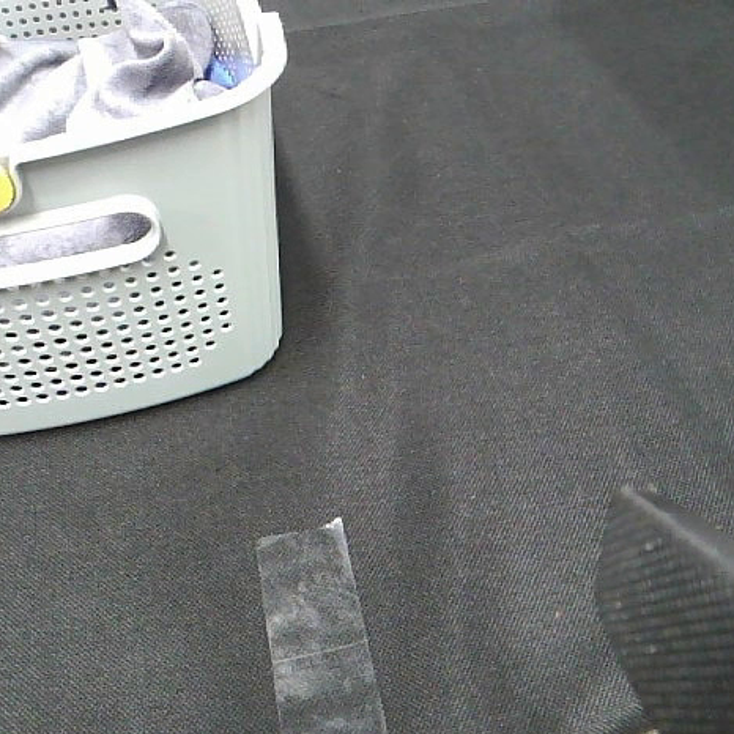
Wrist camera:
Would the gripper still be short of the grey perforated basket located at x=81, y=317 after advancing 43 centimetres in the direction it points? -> No.
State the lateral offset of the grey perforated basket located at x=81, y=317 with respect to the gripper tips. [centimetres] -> Left 10.3 centimetres.
